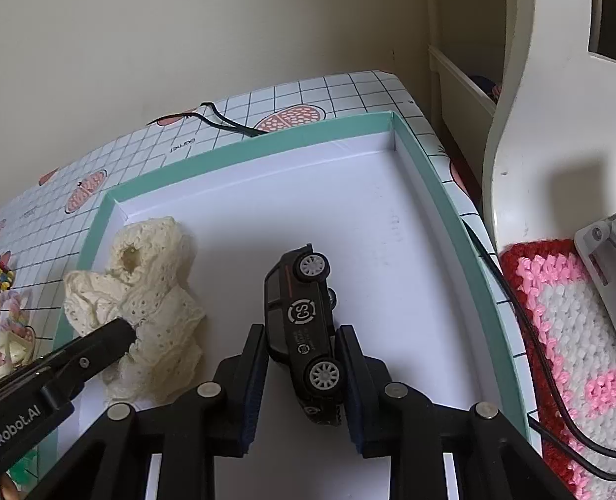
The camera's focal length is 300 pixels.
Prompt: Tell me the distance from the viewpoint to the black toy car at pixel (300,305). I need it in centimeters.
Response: The black toy car at pixel (300,305) sits about 10.8 cm away.

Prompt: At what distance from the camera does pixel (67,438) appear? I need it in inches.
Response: 4.6 in or so.

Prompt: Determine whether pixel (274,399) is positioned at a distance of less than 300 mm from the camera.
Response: yes

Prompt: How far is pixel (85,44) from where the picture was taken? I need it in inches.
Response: Roughly 11.1 in from the viewpoint.

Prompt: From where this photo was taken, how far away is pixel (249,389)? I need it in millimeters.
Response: 80 mm, roughly.

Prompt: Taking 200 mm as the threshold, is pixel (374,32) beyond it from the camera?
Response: yes

